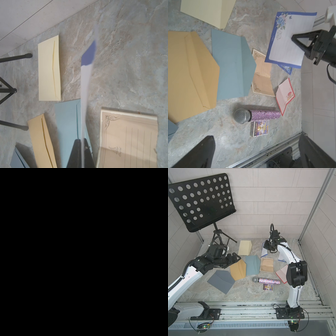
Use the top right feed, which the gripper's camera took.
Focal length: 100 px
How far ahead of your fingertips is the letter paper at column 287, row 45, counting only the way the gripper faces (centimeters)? 26.5 centimeters in the pointing direction.
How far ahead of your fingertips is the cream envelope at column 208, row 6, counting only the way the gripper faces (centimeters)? 32.5 centimeters in the pointing direction.
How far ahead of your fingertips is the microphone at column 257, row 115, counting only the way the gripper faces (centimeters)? 22.7 centimeters in the pointing direction.
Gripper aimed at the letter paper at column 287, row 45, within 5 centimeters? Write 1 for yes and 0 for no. 0
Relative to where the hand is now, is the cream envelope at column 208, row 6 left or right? Left, no doubt.
